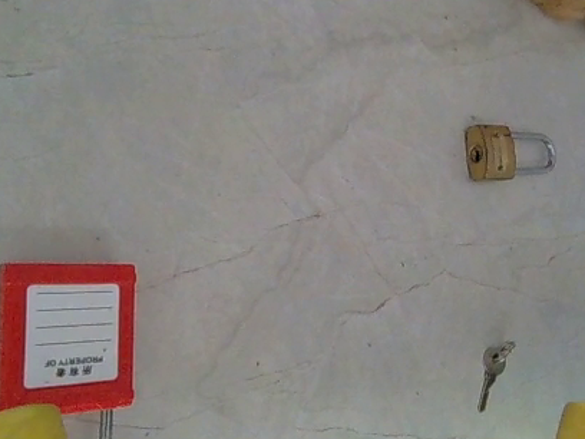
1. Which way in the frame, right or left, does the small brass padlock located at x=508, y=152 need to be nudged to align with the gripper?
left
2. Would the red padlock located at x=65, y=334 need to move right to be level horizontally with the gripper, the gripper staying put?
yes
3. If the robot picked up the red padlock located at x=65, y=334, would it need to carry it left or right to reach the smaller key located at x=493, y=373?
right
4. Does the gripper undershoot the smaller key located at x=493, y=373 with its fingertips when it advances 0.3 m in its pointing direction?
no
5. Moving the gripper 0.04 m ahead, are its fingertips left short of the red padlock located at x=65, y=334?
yes
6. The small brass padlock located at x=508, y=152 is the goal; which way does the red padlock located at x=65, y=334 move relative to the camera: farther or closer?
farther
